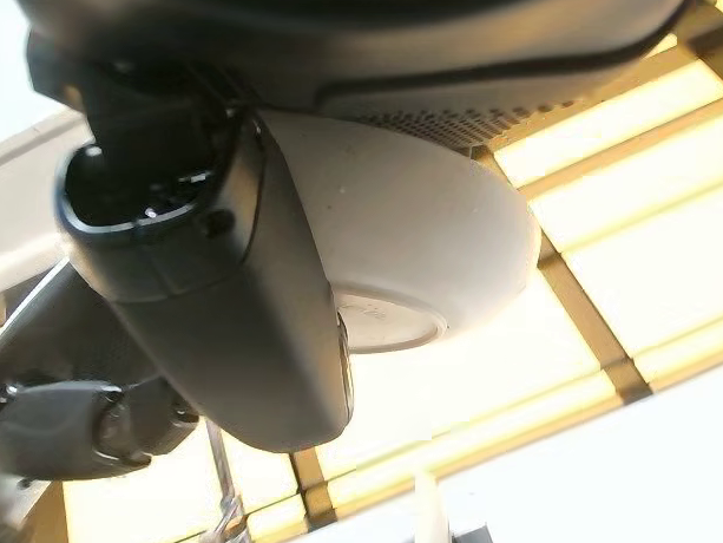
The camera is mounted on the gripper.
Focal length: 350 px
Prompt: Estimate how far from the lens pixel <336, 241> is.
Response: Roughly 8.4 centimetres.

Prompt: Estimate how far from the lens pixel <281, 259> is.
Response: Roughly 6.5 centimetres.

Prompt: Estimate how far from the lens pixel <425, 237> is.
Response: Roughly 8.9 centimetres.

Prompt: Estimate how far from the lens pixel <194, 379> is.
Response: Roughly 6.9 centimetres.

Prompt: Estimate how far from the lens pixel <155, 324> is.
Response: Roughly 6.1 centimetres.

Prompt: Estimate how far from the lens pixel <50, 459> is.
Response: Roughly 16.6 centimetres.

